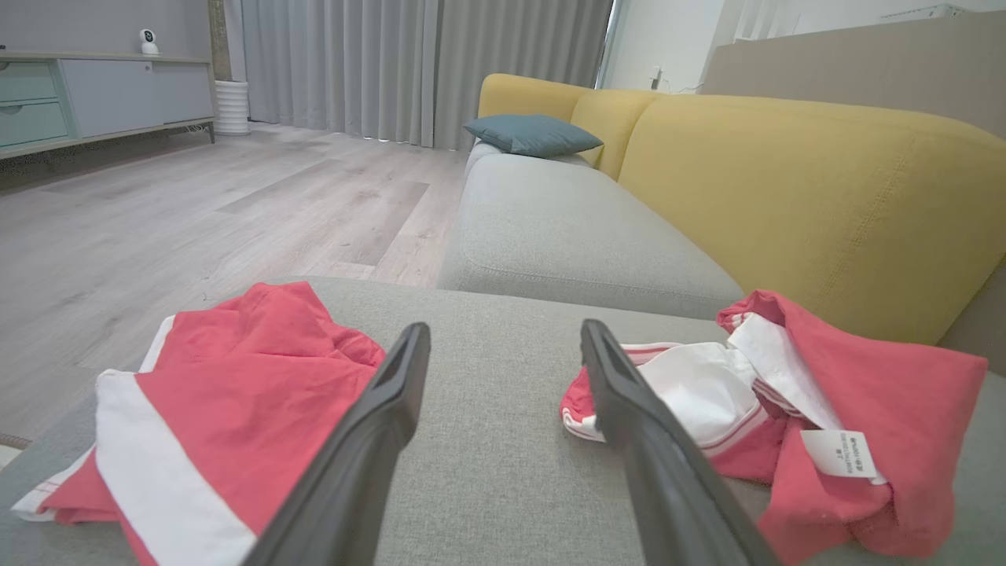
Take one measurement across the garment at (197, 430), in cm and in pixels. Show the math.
Real size ~ 20.0 cm
Edges: (125, 532), (303, 282)
Size in the image = sqrt((303 - 125)**2 + (532 - 282)**2) = 307 px
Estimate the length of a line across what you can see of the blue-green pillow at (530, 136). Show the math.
Real size ~ 53.9 cm
Edges: (476, 136), (594, 136)
Size in the image = 594 - 476 = 118 px
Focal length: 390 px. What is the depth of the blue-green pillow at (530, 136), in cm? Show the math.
Distance = focal length * real size / size in the image = 390 * 53.9 / 118 = 178.1 cm
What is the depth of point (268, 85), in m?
3.286
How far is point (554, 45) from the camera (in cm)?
322.1
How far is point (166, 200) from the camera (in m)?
1.523
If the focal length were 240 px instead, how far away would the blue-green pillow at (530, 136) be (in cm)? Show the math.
Distance = focal length * real size / size in the image = 240 * 53.9 / 118 = 109.6 cm
